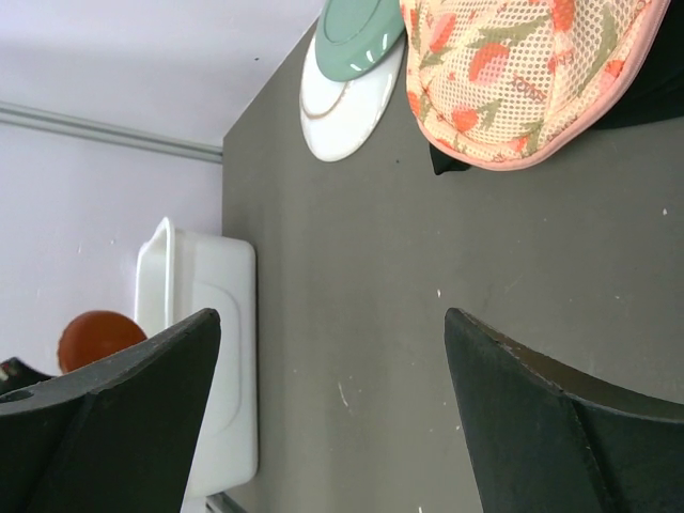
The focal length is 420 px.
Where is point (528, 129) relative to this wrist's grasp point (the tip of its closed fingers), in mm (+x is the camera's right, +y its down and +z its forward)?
(116, -98, 100)

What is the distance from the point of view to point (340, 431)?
18.16 inches

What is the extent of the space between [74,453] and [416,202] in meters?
0.346

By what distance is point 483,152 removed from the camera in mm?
274

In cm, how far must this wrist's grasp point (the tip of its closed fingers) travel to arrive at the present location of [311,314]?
38.6

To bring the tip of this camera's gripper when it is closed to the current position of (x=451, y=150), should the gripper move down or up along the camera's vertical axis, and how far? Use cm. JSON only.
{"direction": "up", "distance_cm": 9.7}

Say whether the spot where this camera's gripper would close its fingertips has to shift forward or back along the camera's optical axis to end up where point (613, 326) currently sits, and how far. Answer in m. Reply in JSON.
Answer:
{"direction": "forward", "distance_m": 0.090}

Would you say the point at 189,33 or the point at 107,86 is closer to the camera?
the point at 189,33

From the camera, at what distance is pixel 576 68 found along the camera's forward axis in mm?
219

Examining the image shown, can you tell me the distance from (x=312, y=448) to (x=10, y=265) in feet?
2.069

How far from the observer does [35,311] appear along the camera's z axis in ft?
2.425

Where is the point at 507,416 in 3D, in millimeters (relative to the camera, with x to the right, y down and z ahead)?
(38, 36, 95)

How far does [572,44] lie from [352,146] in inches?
10.97

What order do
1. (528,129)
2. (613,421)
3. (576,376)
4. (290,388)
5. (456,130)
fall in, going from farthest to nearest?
(290,388), (456,130), (528,129), (576,376), (613,421)

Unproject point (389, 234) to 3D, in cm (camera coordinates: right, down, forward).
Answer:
(4.7, -2.5, 41.3)

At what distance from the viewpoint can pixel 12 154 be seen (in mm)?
750

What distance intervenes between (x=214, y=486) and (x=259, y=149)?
527 millimetres

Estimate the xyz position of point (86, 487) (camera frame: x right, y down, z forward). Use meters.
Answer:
(-0.044, 0.039, 0.070)

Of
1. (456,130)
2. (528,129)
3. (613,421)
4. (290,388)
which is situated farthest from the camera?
(290,388)

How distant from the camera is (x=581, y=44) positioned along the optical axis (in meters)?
0.215

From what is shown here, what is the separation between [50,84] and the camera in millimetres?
696

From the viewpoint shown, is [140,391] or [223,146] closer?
[140,391]

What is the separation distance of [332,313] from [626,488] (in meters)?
0.435

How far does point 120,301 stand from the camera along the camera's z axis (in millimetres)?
815

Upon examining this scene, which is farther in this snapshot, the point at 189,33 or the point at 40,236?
the point at 40,236

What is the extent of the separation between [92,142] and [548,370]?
0.947 metres

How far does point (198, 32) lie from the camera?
1.951ft
